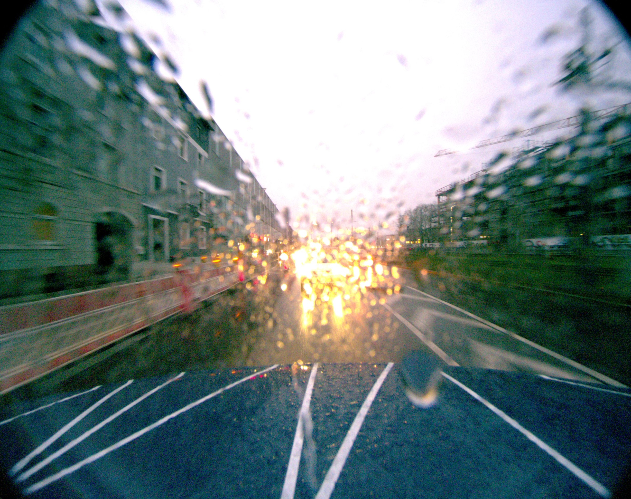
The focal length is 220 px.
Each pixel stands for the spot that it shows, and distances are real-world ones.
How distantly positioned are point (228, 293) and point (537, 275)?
1514cm

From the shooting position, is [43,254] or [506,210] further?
[506,210]

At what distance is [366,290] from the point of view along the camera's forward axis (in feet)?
27.3

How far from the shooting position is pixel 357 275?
12.0 m

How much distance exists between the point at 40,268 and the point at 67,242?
149 centimetres

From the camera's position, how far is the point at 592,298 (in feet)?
19.3

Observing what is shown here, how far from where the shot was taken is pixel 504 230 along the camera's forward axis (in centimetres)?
5111

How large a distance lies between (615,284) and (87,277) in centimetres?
2279

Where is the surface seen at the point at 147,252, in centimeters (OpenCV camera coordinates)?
(-1119, 6, 1466)

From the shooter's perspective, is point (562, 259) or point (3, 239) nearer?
point (3, 239)

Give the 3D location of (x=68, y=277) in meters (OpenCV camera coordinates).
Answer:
(-11.04, 1.12, 9.87)

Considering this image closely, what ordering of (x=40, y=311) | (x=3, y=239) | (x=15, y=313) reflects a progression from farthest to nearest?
(x=3, y=239)
(x=40, y=311)
(x=15, y=313)

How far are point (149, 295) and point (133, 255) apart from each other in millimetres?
12205

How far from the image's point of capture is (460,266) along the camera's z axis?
1674 centimetres

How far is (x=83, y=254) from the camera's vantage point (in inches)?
417

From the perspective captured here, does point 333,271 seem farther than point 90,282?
No

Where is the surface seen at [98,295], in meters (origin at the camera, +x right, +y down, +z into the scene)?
(-6.37, 1.28, 6.47)

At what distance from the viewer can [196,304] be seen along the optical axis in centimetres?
619

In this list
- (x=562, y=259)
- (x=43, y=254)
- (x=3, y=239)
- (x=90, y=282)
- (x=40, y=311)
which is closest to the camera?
(x=40, y=311)

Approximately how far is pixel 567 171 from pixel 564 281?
46.7m

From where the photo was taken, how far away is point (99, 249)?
1390 cm

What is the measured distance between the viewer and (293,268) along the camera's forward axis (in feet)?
55.4

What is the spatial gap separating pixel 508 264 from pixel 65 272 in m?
27.3
